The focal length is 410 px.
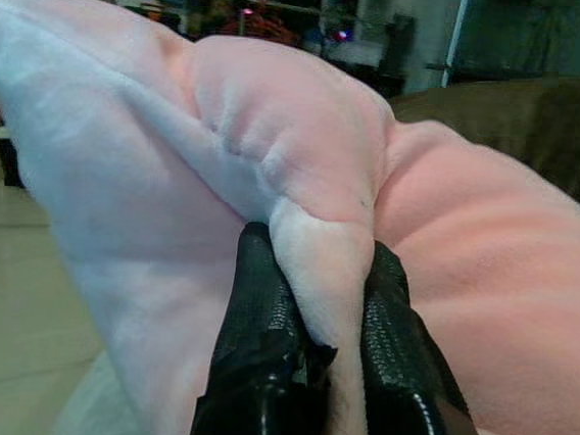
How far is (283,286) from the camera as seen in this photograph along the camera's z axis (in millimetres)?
65

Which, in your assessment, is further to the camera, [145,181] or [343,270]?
[145,181]

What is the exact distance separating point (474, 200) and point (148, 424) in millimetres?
104

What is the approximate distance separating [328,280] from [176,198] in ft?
0.202

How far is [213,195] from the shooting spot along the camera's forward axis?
0.353 feet

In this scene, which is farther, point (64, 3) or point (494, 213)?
point (64, 3)

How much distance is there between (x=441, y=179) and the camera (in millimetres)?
113

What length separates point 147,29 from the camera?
12.5 cm

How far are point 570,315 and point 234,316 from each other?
0.233 ft

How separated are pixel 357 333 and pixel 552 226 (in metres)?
0.069

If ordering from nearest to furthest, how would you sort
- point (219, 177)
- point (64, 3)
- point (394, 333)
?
1. point (394, 333)
2. point (219, 177)
3. point (64, 3)

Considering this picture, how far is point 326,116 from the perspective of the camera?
8.2 centimetres

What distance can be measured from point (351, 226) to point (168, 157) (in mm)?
62

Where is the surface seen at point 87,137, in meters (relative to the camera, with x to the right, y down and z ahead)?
(-0.056, -0.022, 0.112)

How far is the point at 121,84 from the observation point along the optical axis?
11.3 cm

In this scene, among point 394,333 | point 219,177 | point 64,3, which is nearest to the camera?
point 394,333

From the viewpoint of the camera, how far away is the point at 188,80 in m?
0.114

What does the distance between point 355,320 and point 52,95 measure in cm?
10.9

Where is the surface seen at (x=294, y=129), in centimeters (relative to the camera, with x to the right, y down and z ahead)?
(0.1, -1.7, 8.2)

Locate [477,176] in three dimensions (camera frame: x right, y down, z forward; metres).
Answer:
(0.051, -0.011, 0.114)

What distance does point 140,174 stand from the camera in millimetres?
110

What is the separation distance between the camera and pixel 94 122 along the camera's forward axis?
11.3cm

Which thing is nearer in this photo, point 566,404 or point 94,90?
point 566,404
